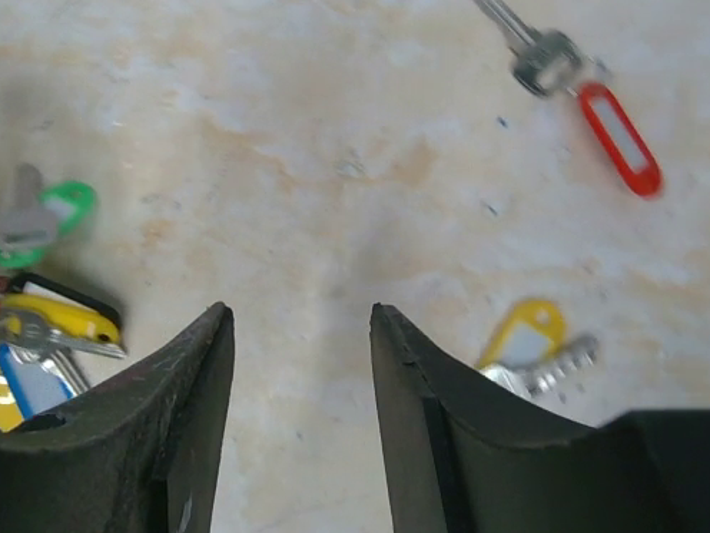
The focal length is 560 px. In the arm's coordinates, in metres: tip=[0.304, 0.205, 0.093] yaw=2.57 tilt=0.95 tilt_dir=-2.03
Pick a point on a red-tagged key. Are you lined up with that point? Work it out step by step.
Red-tagged key: at (636, 164)
Spot straight below the gripper: (338, 299)
Gap right in the picture ≈ 0.111 m
Gap up in the picture ≈ 0.051 m
Picture right, in the arm's axes = (cos(yaw), sin(yaw)) = (cos(2.57), sin(2.57)) = (-0.841, 0.541)
Picture up, in the arm's axes = (-sin(yaw), cos(yaw)) = (-0.541, -0.841)
Move = gap right × picture right + gap up × picture up = 0.111 × (-0.841, 0.541) + 0.051 × (-0.541, -0.841) = (-0.121, 0.017) m
Goal = tip + move = (0.304, 0.205) + (-0.121, 0.017) = (0.183, 0.222) m
Length of the move = √((-0.121)² + 0.017²) = 0.122 m
Lined up (within 0.02 m)? 0.122 ≥ 0.02, so no
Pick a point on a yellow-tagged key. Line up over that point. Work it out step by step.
Yellow-tagged key: at (530, 333)
Spot straight below the gripper: (338, 299)
Gap right in the picture ≈ 0.076 m
Gap up in the picture ≈ -0.012 m
Picture right, in the arm's axes = (cos(yaw), sin(yaw)) = (cos(2.57), sin(2.57)) = (-0.841, 0.541)
Picture up, in the arm's axes = (-sin(yaw), cos(yaw)) = (-0.541, -0.841)
Move = gap right × picture right + gap up × picture up = 0.076 × (-0.841, 0.541) + (-0.012) × (-0.541, -0.841) = (-0.057, 0.051) m
Goal = tip + move = (0.304, 0.205) + (-0.057, 0.051) = (0.247, 0.256) m
Length of the move = √((-0.057)² + 0.051²) = 0.076 m
Lined up to begin with (within 0.02 m)? 0.076 ≥ 0.02, so no
